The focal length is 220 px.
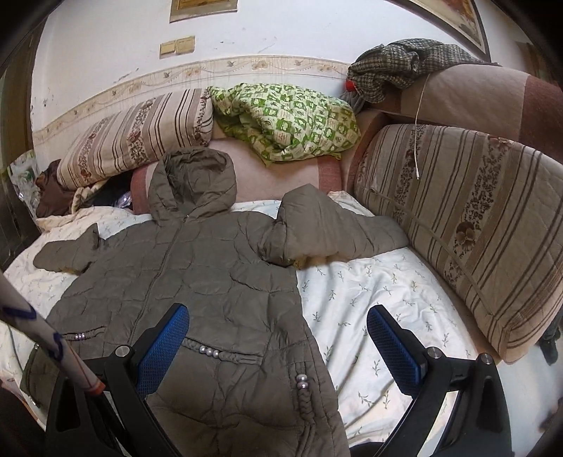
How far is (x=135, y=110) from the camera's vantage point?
2.161 feet

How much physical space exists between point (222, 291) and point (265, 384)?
18.2 cm

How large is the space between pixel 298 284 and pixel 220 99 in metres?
0.730

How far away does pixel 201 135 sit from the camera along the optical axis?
2.190ft

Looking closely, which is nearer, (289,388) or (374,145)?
(289,388)

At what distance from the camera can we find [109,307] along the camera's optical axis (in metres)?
0.298

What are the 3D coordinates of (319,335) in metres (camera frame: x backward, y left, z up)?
(-0.306, -0.063, -0.142)

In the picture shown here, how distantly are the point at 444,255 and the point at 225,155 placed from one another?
2.241 feet

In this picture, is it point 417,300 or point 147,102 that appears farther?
point 147,102

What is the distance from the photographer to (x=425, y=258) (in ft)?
1.479

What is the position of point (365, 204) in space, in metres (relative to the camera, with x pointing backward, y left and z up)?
(-0.721, -0.312, 0.137)

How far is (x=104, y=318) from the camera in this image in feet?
0.893

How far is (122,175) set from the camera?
73.7 cm

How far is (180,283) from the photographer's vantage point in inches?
14.62

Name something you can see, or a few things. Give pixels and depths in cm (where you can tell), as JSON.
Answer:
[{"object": "olive quilted hooded jacket", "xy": [211, 281], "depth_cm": 37.2}, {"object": "checked garment", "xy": [404, 67]}, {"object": "green patterned quilt", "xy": [285, 123], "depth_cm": 58.4}, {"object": "white leaf-print sheet", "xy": [369, 295], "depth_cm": 37.6}]

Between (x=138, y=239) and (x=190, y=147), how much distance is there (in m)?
0.359

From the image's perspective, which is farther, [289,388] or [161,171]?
[161,171]

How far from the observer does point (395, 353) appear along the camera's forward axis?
72 mm
